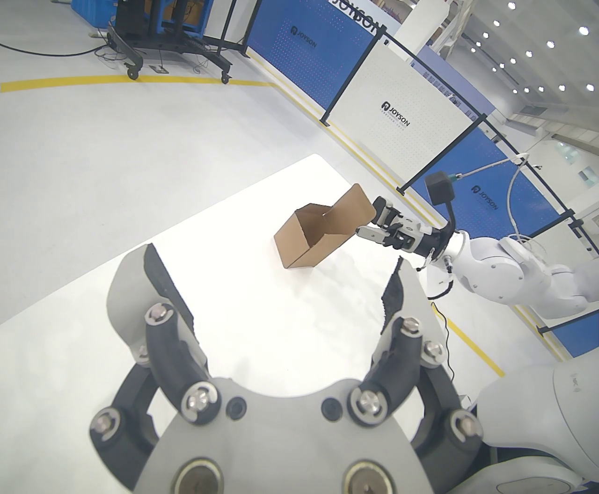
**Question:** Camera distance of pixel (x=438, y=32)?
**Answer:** Maybe 125.7 in.

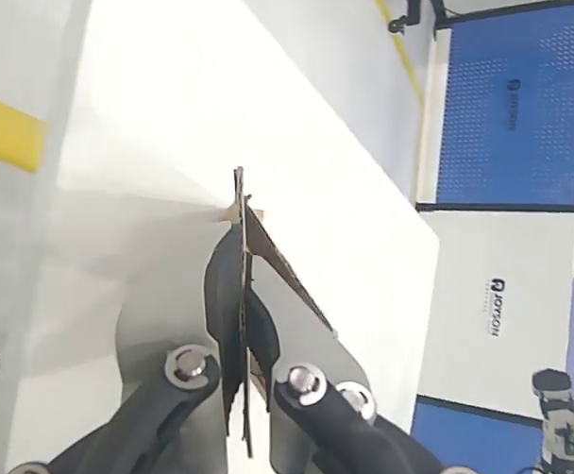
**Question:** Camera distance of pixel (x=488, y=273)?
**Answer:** Maybe 130.7 in.

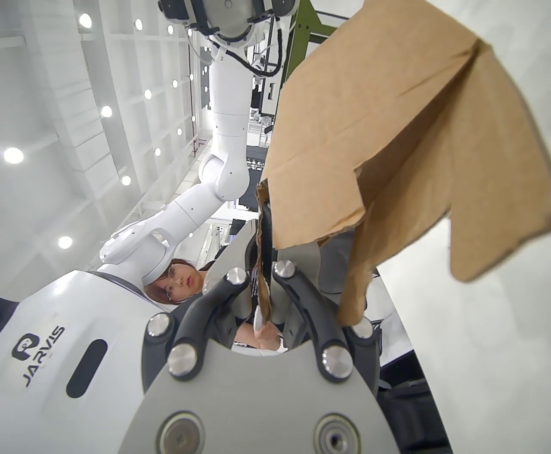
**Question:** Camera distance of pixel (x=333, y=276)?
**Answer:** Maybe 25.9 in.

